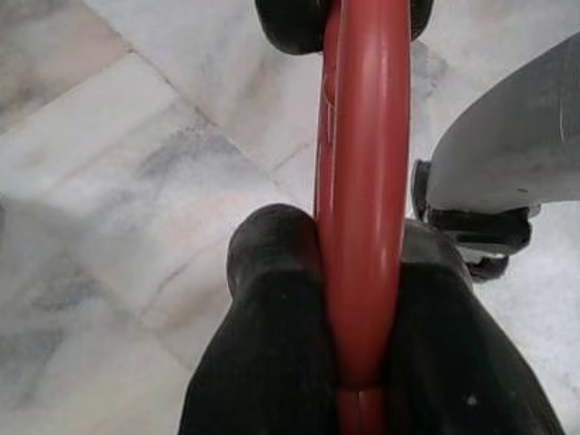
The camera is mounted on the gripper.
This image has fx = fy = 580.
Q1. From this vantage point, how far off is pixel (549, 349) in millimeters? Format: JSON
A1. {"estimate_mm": 786}

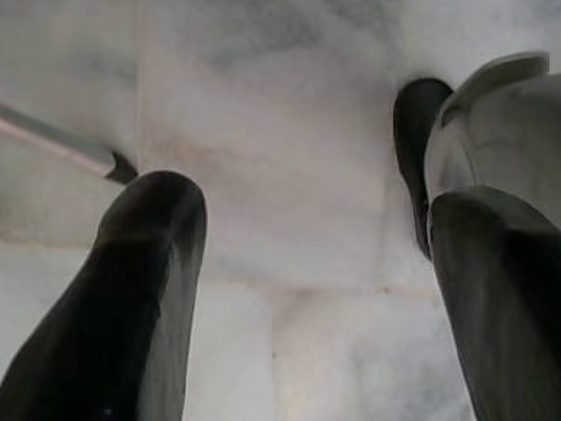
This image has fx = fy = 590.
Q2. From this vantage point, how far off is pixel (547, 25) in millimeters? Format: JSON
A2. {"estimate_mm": 558}

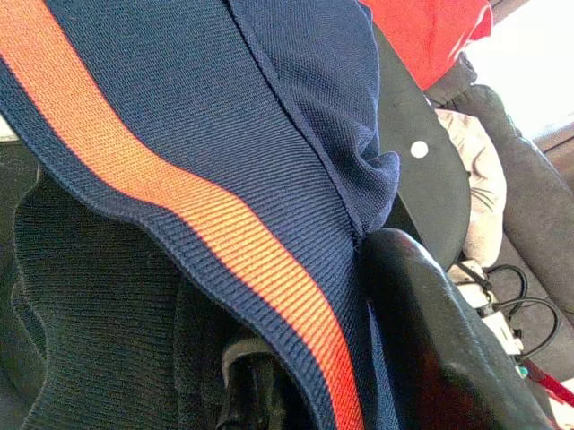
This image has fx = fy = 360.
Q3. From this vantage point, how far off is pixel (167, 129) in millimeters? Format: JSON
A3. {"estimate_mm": 79}

